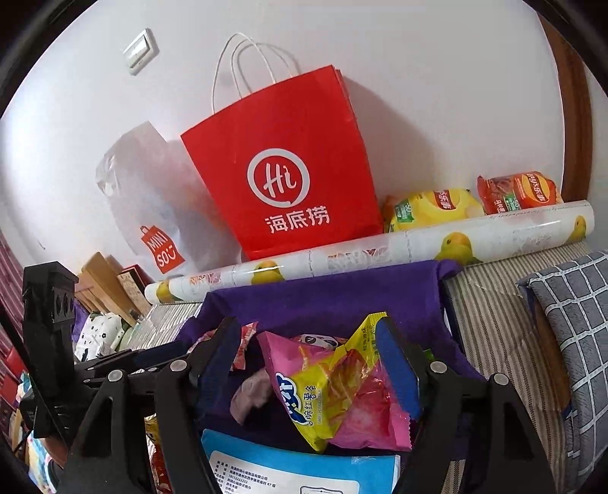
[request] What is the depth value of pixel (281, 133)?
A. 8 cm B. 14 cm C. 45 cm D. 25 cm
[reply] D. 25 cm
[request] Based on this photo, what's the distance between pixel (149, 383) and the pink-and-yellow chip bag @ (334, 391)?
A. 10 cm B. 34 cm C. 63 cm D. 19 cm
[reply] A. 10 cm
[request] From this vantage point, how far off is the pink-and-yellow chip bag @ (334, 391)?
A. 26 cm B. 12 cm
[reply] B. 12 cm
[request] I want to know how far pixel (303, 243) is from the camera.
A. 144 cm B. 35 cm C. 17 cm D. 71 cm
[reply] B. 35 cm
[request] I need to know which of pixel (186, 105) and pixel (446, 259) is farther from the camera.
A. pixel (446, 259) B. pixel (186, 105)
[reply] B. pixel (186, 105)
[request] What's the difference between how far pixel (137, 170) is and how far pixel (414, 334) is from the camera?
A. 3 cm B. 10 cm C. 6 cm
[reply] C. 6 cm
